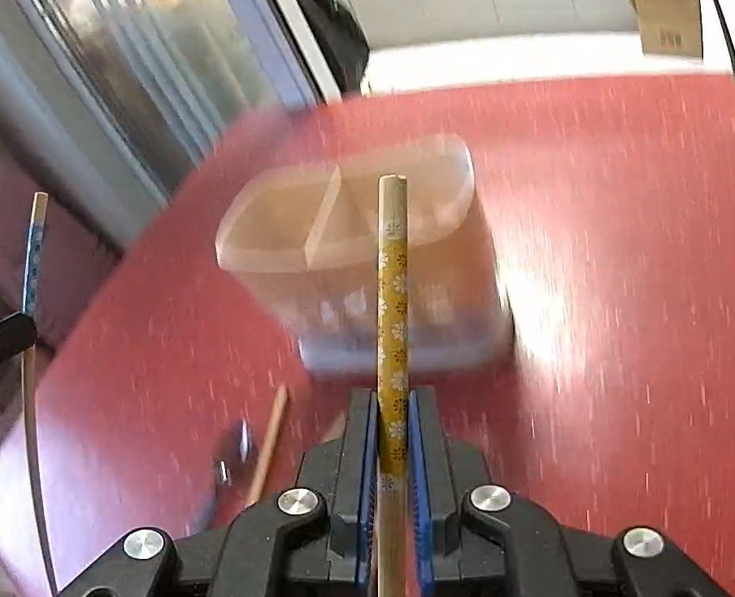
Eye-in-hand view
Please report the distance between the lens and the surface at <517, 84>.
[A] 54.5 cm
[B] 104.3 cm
A
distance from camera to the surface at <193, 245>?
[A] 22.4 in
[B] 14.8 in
A
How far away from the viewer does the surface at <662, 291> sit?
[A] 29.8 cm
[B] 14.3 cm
A
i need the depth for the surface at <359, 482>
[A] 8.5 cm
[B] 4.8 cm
A
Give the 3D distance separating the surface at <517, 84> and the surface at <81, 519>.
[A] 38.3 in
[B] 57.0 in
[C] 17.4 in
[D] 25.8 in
D
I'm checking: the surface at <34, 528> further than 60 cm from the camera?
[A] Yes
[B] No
B
